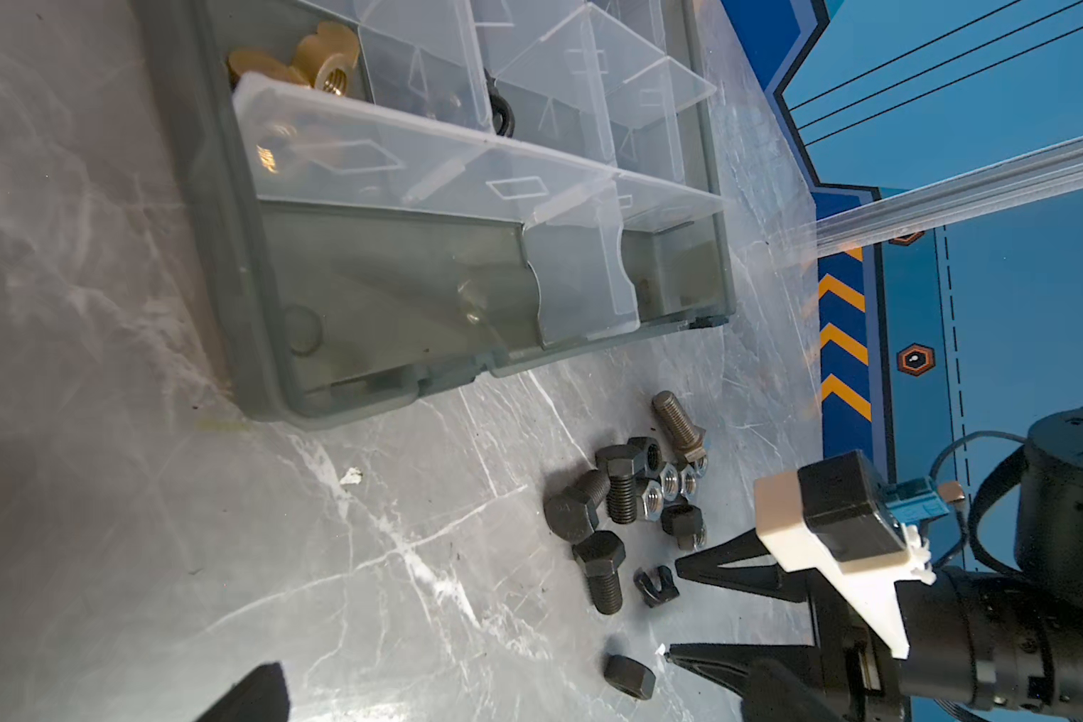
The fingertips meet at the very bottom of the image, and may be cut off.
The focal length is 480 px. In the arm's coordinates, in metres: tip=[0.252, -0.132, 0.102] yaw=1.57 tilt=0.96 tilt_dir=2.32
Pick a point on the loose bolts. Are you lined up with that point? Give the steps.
Loose bolts: at (600, 566)
Where the gripper would land if it went straight down: (309, 609)
Error right in the picture ~ 0.141 m
Error up in the picture ~ -0.002 m
Picture right, in the arm's axes = (cos(yaw), sin(yaw)) = (cos(1.57), sin(1.57)) = (0.001, 1.000)
Picture up, in the arm's axes = (-sin(yaw), cos(yaw)) = (-1.000, 0.001)
Move = error right * picture right + error up * picture up = 0.141 * (0.001, 1.000) + (-0.002) * (-1.000, 0.001) = (0.002, 0.141) m
New position = tip + move = (0.252, -0.132) + (0.002, 0.141) = (0.254, 0.009) m
Length of the move = sqrt(0.002**2 + 0.141**2) = 0.141 m
Lined up (within 0.02 m)? 0.141 >= 0.02, so no
